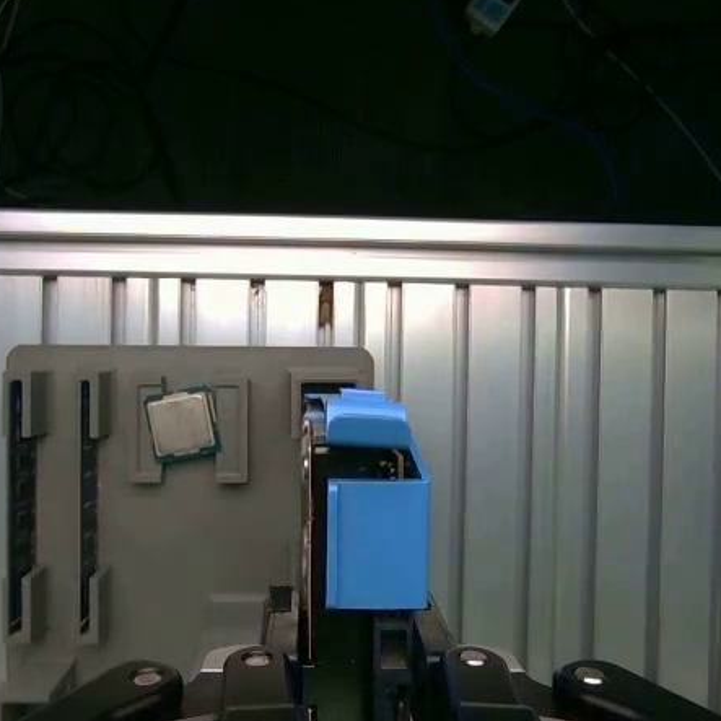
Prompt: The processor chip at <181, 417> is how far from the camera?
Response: 35.2 centimeters

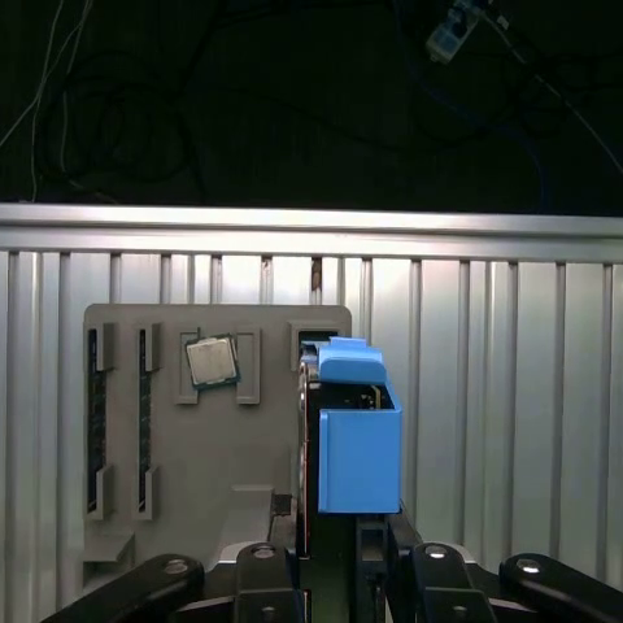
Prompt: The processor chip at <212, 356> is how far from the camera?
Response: 38.7 centimeters

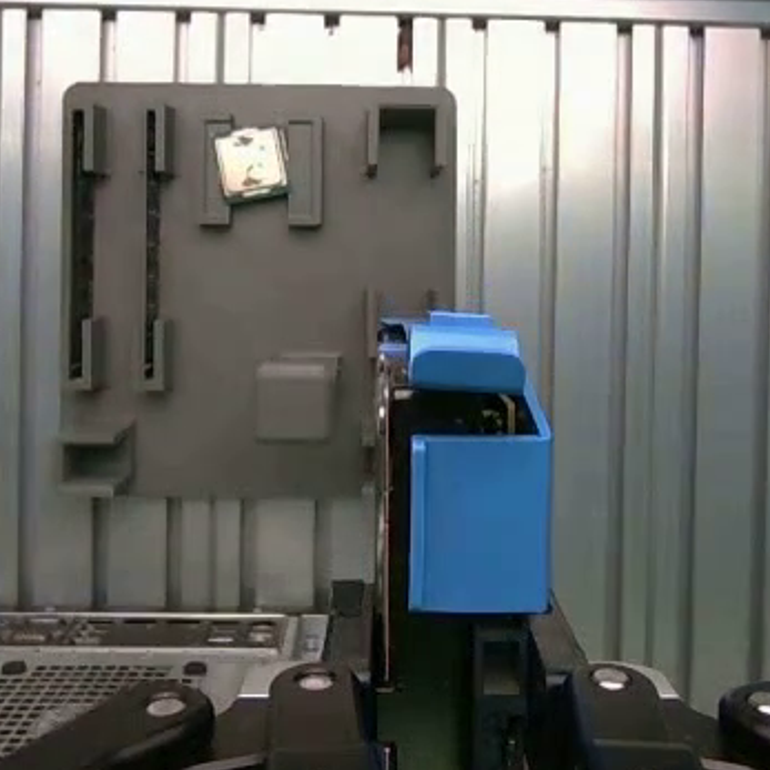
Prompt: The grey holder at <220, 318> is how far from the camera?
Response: 46.3 centimeters

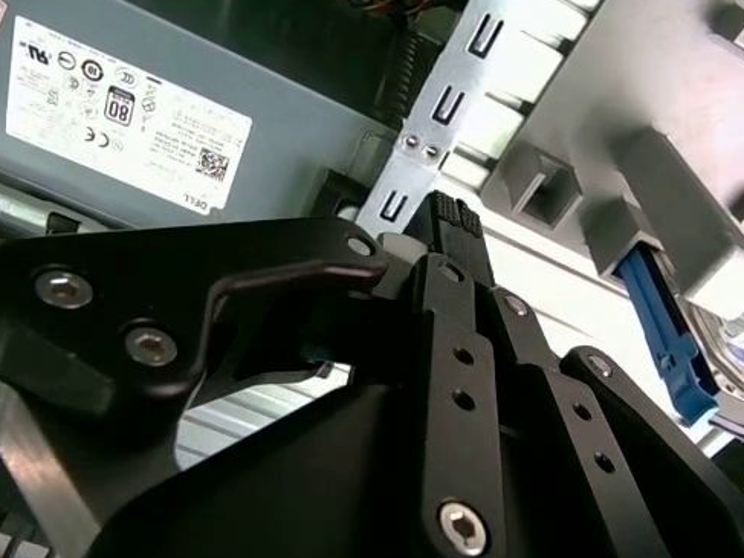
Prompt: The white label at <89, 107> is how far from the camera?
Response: 20.0 centimeters

